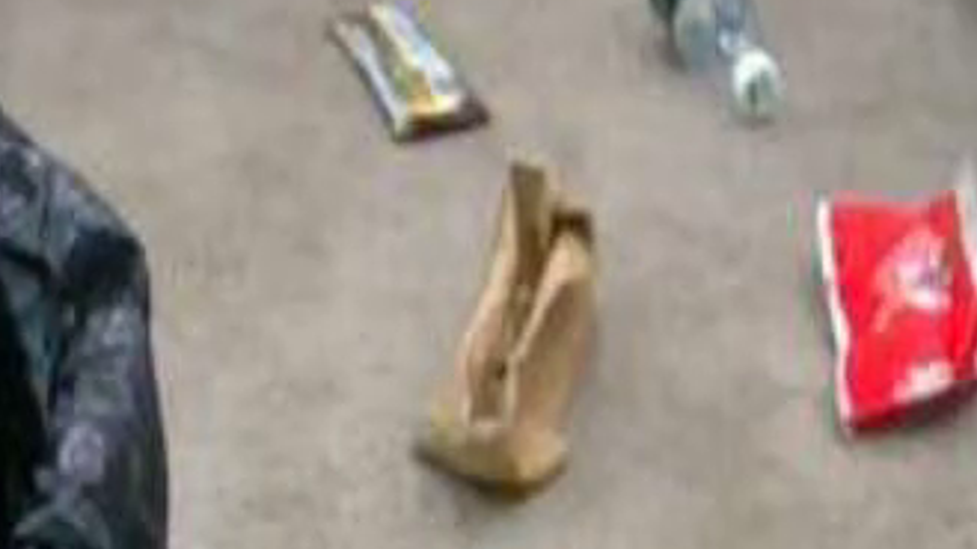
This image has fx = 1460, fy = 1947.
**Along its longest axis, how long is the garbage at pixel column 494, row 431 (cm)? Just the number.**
15.7

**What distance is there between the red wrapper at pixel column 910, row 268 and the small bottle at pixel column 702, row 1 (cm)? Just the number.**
32.5

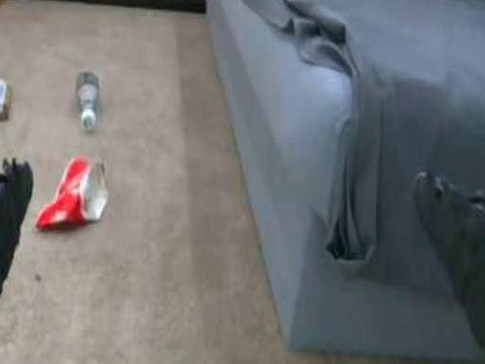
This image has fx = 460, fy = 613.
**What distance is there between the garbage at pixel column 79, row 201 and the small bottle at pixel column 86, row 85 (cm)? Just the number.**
38.8

